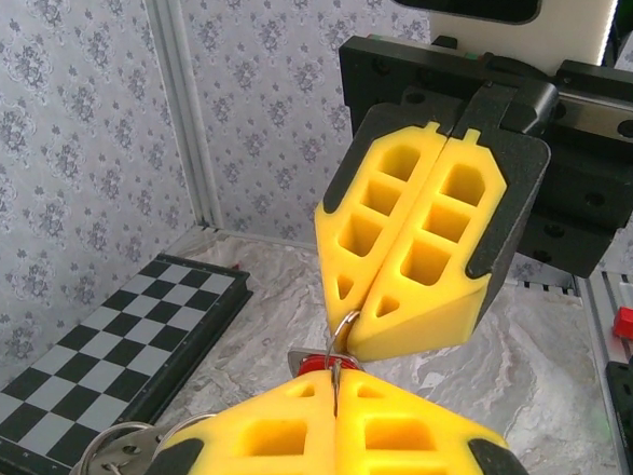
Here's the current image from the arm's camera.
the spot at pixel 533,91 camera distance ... 11.5 centimetres.
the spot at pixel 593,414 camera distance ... 48.7 centimetres.
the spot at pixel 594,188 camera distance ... 12.7 centimetres.
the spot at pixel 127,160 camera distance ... 72.5 centimetres.
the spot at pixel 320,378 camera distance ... 8.5 centimetres.
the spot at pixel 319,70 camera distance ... 70.0 centimetres.
